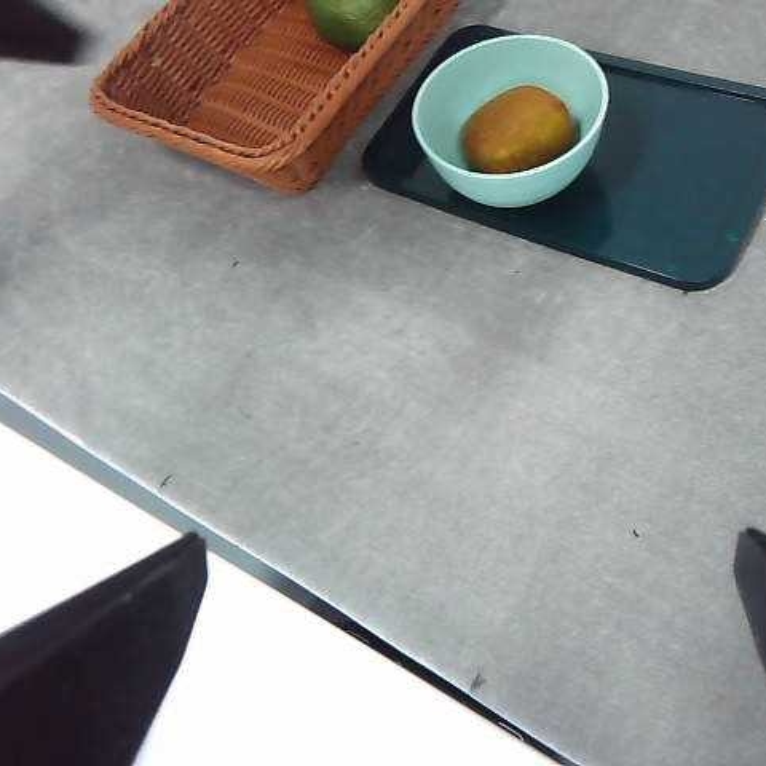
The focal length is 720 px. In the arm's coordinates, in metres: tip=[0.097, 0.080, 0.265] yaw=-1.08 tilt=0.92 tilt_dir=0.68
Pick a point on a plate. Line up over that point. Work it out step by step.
Plate: at (690, 177)
Going straight down, the gripper lands at: (590, 711)
Offset right in the picture ≈ 0.086 m
Offset up in the picture ≈ 0.310 m
Picture right, in the arm's axes = (cos(yaw), sin(yaw)) = (cos(-1.08), sin(-1.08)) = (0.471, -0.882)
Picture up, in the arm's axes = (-sin(yaw), cos(yaw)) = (0.882, 0.471)
Move = offset right × picture right + offset up × picture up = 0.086 × (0.471, -0.882) + 0.310 × (0.882, 0.471) = (0.314, 0.070) m
New position = tip + move = (0.097, 0.080) + (0.314, 0.070) = (0.411, 0.150) m
Length of the move = √(0.314² + 0.070²) = 0.322 m
Lined up to begin with (within 0.02 m)? 0.322 ≥ 0.02, so no
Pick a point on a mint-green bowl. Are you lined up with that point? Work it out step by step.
Mint-green bowl: at (490, 72)
Going straight down, the gripper lands at: (590, 711)
Offset right in the picture ≈ -0.034 m
Offset up in the picture ≈ 0.383 m
Picture right, in the arm's axes = (cos(yaw), sin(yaw)) = (cos(-1.08), sin(-1.08)) = (0.471, -0.882)
Picture up, in the arm's axes = (-sin(yaw), cos(yaw)) = (0.882, 0.471)
Move = offset right × picture right + offset up × picture up = -0.034 × (0.471, -0.882) + 0.383 × (0.882, 0.471) = (0.322, 0.210) m
New position = tip + move = (0.097, 0.080) + (0.322, 0.210) = (0.419, 0.290) m
Length of the move = √(0.322² + 0.210²) = 0.384 m
Lined up (within 0.02 m)? 0.384 ≥ 0.02, so no
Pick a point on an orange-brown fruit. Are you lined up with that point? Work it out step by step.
Orange-brown fruit: at (519, 128)
Going straight down, the gripper lands at: (590, 711)
Offset right in the picture ≈ -0.015 m
Offset up in the picture ≈ 0.323 m
Picture right, in the arm's axes = (cos(yaw), sin(yaw)) = (cos(-1.08), sin(-1.08)) = (0.471, -0.882)
Picture up, in the arm's axes = (-sin(yaw), cos(yaw)) = (0.882, 0.471)
Move = offset right × picture right + offset up × picture up = -0.015 × (0.471, -0.882) + 0.323 × (0.882, 0.471) = (0.278, 0.165) m
New position = tip + move = (0.097, 0.080) + (0.278, 0.165) = (0.375, 0.245) m
Length of the move = √(0.278² + 0.165²) = 0.323 m
Lined up (within 0.02 m)? 0.323 ≥ 0.02, so no
